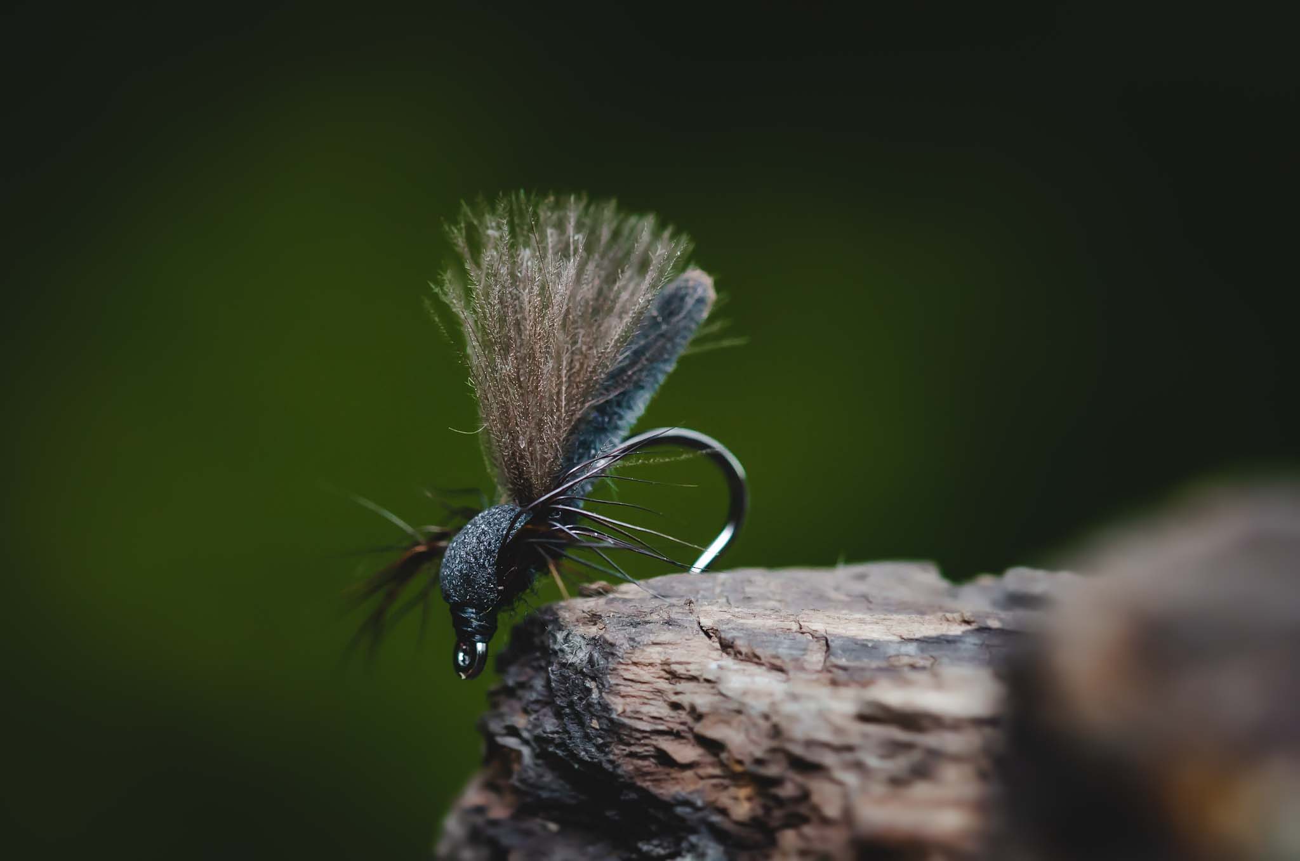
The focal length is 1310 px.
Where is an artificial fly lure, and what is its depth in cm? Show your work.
Position in the image: (557, 404)
Edges: (478, 673), (611, 202)
Span in pixels = √((611 - 478)² + (673 - 202)²) = 489 px
True span ≈ 1.8 cm
Distance from the camera = focal length · true span / span in pixels = 1310 · 1.8 / 489 = 4.8 cm
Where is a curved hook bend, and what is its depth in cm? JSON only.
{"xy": [722, 464], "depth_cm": 5.4}
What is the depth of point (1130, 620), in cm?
2.8
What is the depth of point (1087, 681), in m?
0.03
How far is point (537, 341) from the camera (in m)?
0.05
